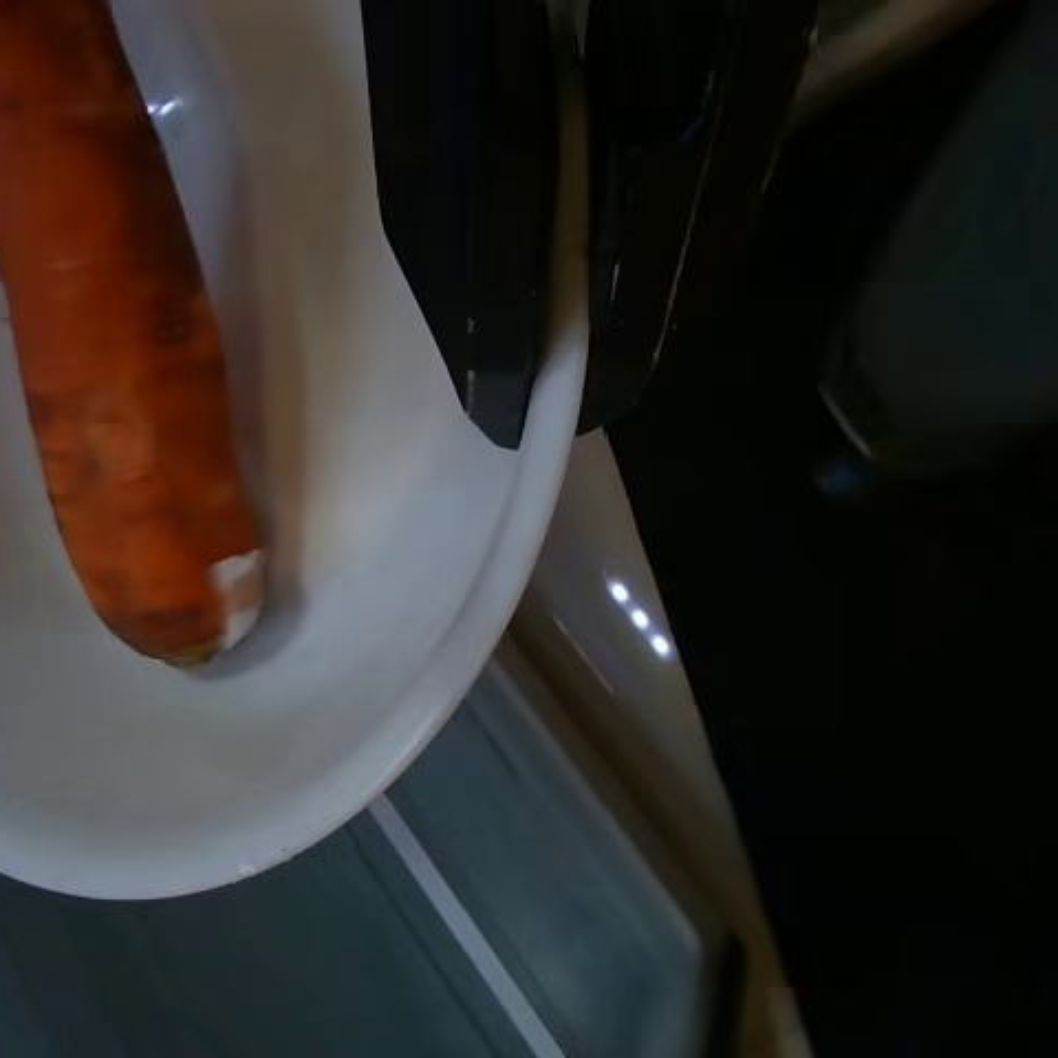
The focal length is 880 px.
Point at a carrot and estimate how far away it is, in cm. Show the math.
Location: (91, 236)
Edge pixels: (16, 342), (206, 293)
Apparent span = sqrt((206 - 16)^2 + (342 - 293)^2) = 196 px
Real span: about 2.8 cm
Depth = focal length * real span / apparent span = 880 * 2.8 / 196 = 12.6 cm
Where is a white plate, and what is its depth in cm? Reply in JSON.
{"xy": [95, 772], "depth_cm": 13.7}
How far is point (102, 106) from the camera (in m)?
0.122
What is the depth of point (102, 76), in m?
0.122
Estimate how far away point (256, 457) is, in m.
0.150
